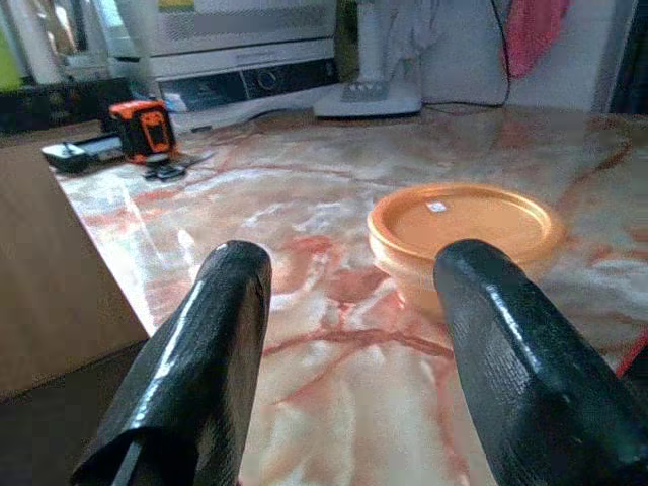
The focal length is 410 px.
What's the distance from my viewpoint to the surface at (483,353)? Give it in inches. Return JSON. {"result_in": 3.0}
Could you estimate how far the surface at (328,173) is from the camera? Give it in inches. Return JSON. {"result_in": 20.9}
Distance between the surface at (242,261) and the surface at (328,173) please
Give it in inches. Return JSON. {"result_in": 17.7}
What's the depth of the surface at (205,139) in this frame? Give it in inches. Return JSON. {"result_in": 30.3}
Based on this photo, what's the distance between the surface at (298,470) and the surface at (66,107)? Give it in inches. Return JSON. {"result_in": 40.6}
